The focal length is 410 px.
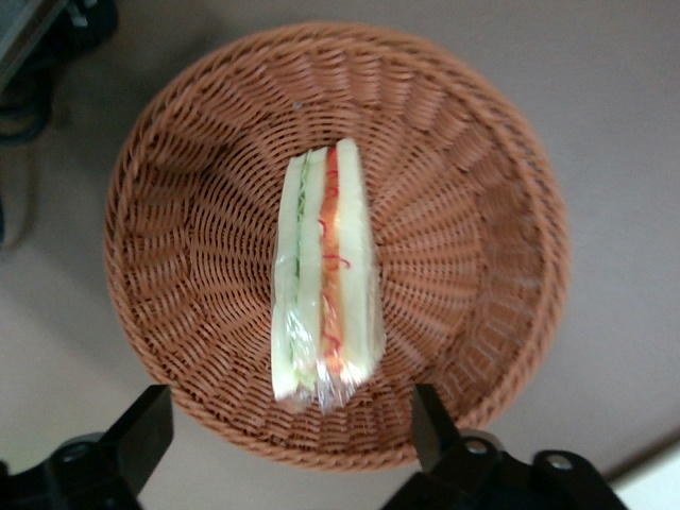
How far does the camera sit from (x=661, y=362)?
1.014 ft

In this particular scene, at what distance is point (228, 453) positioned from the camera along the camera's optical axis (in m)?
0.374

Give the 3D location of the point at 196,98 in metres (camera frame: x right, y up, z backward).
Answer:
(-0.086, 0.095, -0.239)

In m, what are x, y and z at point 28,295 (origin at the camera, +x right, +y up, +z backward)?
(-0.269, -0.030, -0.350)

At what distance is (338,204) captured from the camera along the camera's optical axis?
23.2 cm

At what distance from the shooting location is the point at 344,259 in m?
0.216

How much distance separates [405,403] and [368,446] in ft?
0.136

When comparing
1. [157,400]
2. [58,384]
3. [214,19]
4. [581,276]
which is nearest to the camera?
[157,400]

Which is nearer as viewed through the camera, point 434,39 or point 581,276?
point 434,39

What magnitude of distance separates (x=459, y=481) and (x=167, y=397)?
0.333ft

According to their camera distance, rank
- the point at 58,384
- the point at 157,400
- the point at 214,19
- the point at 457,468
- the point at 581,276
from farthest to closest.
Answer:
the point at 58,384 → the point at 581,276 → the point at 214,19 → the point at 157,400 → the point at 457,468

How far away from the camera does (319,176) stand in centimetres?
24.8

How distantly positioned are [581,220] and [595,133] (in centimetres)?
5.8

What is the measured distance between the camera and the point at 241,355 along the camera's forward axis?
32.8 centimetres

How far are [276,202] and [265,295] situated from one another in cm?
7.3

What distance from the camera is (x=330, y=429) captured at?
1.014 ft

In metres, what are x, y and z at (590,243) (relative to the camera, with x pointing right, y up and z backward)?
(0.175, 0.012, -0.290)

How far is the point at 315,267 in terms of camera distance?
0.712 feet

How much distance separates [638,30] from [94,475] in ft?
1.127

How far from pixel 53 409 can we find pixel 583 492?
17.42 inches

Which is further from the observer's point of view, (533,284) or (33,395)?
(33,395)

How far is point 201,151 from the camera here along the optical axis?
0.902 feet

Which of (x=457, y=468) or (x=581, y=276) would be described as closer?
(x=457, y=468)
